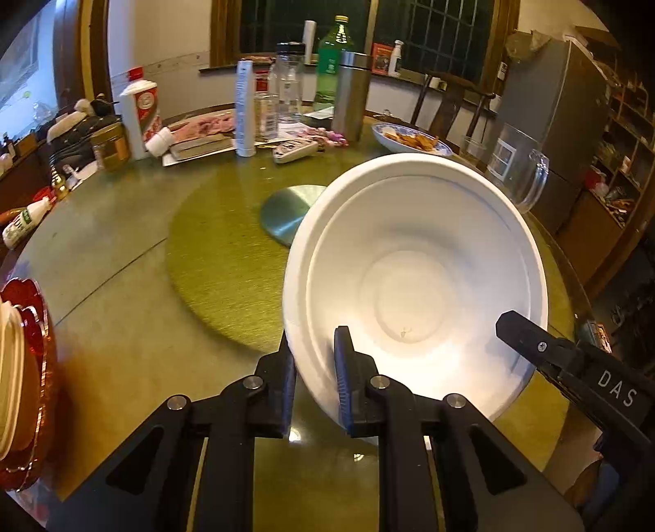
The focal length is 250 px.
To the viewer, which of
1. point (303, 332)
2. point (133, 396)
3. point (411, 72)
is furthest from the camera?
point (411, 72)

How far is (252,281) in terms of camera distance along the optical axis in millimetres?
220

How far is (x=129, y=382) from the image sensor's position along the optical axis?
6.26 inches

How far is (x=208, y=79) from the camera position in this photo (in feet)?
3.844

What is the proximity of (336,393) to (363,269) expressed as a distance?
0.083 metres

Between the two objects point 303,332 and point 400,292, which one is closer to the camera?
point 303,332

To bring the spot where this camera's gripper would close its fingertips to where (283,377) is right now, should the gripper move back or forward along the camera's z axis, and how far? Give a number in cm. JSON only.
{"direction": "back", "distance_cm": 4.6}

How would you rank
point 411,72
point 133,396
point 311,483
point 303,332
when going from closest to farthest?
1. point 303,332
2. point 311,483
3. point 133,396
4. point 411,72

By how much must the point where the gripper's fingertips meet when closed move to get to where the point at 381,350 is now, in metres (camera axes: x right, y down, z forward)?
(0.042, 0.017, 0.020)

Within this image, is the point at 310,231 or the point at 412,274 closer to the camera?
the point at 310,231

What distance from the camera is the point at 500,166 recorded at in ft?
0.956

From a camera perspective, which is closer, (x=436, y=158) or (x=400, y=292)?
(x=436, y=158)

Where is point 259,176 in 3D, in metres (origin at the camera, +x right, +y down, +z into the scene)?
(-0.079, -0.132, 0.338)

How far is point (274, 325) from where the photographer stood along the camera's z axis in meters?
0.195

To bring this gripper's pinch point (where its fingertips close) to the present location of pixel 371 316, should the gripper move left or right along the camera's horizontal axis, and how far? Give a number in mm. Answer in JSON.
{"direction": "right", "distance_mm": 36}

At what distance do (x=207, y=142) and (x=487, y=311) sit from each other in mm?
471

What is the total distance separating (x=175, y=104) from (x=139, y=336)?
176.3 centimetres

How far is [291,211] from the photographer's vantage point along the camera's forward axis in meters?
0.282

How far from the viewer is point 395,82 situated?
1.206 meters

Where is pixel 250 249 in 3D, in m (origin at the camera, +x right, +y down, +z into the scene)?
(-0.064, -0.019, 0.245)

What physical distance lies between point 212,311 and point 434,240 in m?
0.179

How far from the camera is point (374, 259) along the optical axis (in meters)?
0.161

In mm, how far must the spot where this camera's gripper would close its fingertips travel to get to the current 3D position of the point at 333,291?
26

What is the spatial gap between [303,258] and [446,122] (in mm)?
1419

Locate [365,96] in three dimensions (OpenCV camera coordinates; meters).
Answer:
(0.099, -0.340, 0.411)

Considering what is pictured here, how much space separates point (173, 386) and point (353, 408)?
168mm

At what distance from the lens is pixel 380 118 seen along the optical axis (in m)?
0.705
